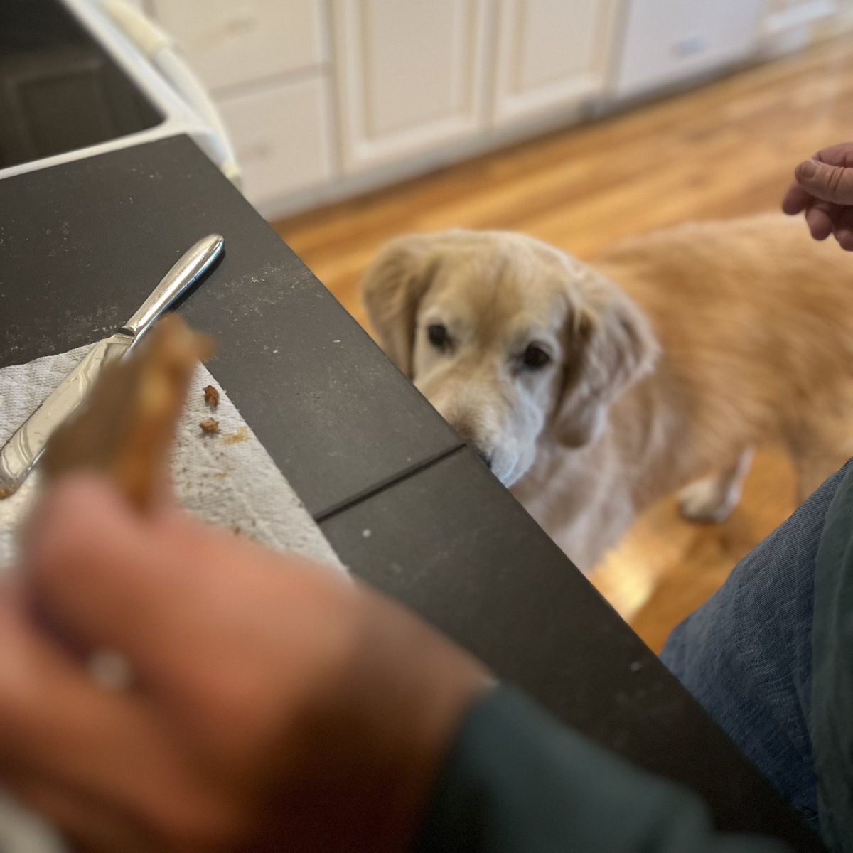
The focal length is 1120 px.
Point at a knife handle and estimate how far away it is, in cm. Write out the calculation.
Position in the image: (175, 283)
Edge pixels: (127, 333), (221, 235)
Size in pixels = √((221 - 127)² + (333 - 235)²) = 136 px
True size ≈ 8.0 cm
Distance from the camera = focal length · true size / size in pixels = 1120 · 8.0 / 136 = 65.9 cm
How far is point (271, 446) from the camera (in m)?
0.599
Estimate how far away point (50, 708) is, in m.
0.423
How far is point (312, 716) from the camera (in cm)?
42.9
